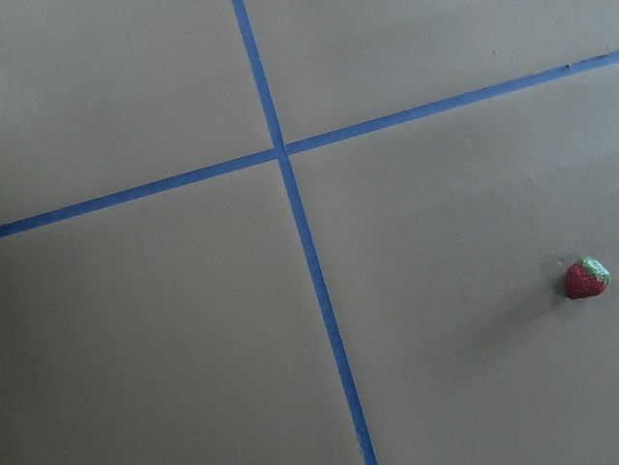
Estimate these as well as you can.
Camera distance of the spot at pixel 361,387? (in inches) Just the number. 15.0
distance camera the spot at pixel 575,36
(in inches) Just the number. 15.7
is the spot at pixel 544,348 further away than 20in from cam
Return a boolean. False
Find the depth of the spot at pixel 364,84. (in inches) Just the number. 15.6
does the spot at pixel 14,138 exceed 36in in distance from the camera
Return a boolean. False
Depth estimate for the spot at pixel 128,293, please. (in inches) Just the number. 15.1
